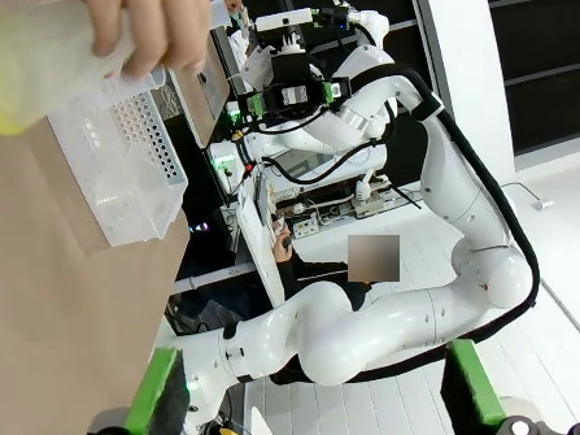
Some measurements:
Question: For the spot at pixel [61, 138] and the spot at pixel [366, 323], whose distance to the camera is larger?
Answer: the spot at pixel [366, 323]

Question: How much is the distance from the spot at pixel [366, 323] to the spot at pixel [236, 266]?
Answer: 1447 millimeters

Question: Work out how far the spot at pixel [236, 266] is from the camera's viewpoint.
Answer: 2162 millimeters

Question: Depth estimate for the spot at pixel [336, 87], please.
Answer: 530 millimeters

Question: What's the range from the camera to the spot at pixel [83, 308]?
Answer: 474 millimeters

